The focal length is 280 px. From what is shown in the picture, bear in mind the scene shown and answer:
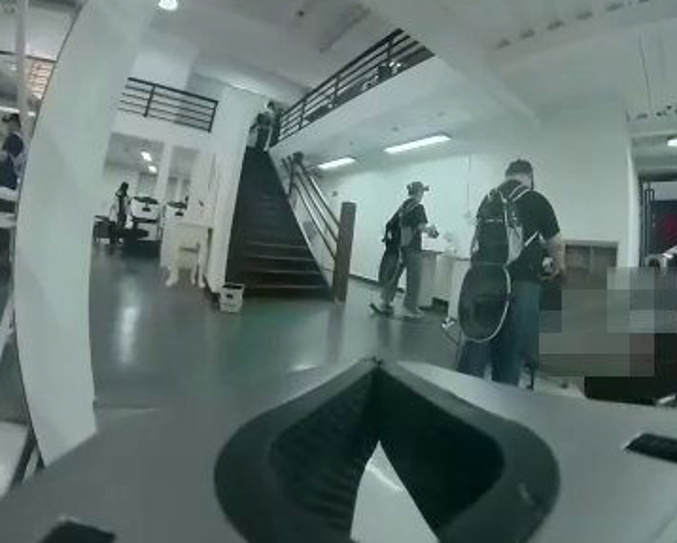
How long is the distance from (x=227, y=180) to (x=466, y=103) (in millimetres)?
2960

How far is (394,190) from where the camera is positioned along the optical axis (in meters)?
4.655

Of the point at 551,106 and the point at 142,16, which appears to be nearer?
the point at 142,16

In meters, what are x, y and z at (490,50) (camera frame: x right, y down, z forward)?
(1.326, -1.944, 1.818)

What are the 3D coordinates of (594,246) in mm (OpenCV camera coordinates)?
(2496, -135, 2151)

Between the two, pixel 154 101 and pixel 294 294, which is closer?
pixel 294 294

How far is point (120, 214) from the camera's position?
4806mm

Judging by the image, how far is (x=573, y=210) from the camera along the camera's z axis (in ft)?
7.716

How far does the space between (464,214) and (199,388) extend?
136.11 inches

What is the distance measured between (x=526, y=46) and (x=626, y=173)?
1.657 m

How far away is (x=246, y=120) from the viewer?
115.23 inches

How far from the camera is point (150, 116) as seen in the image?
17.455 feet

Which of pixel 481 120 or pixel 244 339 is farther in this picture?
pixel 481 120

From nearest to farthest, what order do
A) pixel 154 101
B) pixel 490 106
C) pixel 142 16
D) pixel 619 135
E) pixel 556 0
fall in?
1. pixel 142 16
2. pixel 556 0
3. pixel 619 135
4. pixel 490 106
5. pixel 154 101

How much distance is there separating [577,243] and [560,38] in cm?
196.4

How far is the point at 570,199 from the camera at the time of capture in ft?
7.786

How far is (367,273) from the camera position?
5.265 meters

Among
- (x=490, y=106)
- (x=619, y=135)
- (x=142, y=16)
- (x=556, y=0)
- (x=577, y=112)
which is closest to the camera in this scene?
(x=142, y=16)

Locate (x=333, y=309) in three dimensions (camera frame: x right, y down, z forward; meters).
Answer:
(-0.057, 0.431, 3.293)

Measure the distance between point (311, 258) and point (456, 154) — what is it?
2620 millimetres

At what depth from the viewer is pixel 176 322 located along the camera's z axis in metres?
2.198

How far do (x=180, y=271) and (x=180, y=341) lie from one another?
7.469ft

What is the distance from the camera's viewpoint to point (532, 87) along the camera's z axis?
6.754 ft
